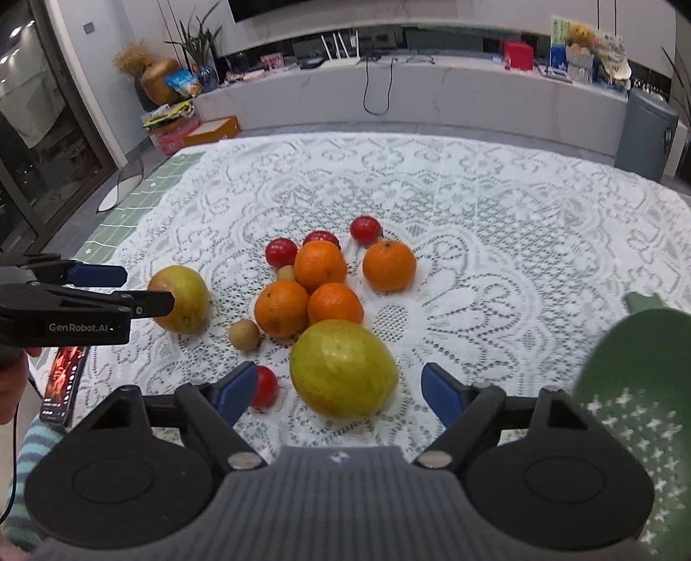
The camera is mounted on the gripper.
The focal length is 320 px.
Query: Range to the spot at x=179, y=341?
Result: 11.4 inches
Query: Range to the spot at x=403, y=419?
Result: 8.2 inches
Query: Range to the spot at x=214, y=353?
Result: 10.8 inches
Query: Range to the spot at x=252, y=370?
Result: 5.0 inches
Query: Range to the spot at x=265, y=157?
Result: 19.8 inches
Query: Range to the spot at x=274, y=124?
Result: 65.1 inches
